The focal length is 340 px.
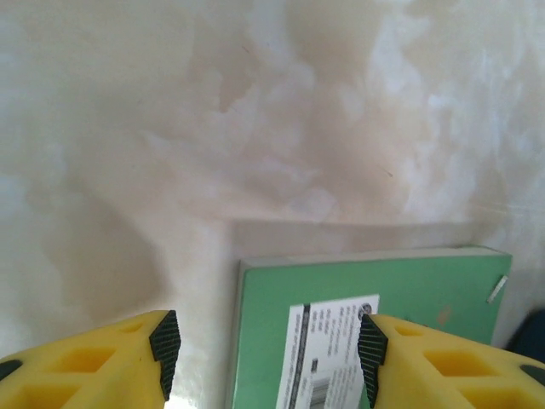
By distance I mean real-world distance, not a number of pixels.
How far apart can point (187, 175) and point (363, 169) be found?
69mm

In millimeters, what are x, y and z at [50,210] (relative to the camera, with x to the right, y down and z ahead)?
(-55, 1, 84)

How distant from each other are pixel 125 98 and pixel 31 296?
57mm

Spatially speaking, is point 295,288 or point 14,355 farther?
point 295,288

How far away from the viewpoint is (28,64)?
3.00 inches

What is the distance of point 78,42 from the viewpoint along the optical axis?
8.0 cm

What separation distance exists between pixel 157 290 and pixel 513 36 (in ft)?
0.646

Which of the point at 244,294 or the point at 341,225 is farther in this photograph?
the point at 341,225

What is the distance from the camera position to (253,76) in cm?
10.2

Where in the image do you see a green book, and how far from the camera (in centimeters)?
[426, 285], 14.0 centimeters

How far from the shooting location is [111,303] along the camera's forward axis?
96 millimetres

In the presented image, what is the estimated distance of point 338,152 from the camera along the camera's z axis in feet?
0.406

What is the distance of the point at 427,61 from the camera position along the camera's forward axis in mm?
137

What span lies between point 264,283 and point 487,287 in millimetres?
127

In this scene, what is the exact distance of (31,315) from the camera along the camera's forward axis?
8.7cm

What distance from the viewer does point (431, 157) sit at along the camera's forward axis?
150mm

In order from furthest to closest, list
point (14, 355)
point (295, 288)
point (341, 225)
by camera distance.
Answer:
point (341, 225) → point (295, 288) → point (14, 355)

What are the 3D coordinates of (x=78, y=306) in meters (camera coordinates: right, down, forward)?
(-0.052, 0.027, 0.092)
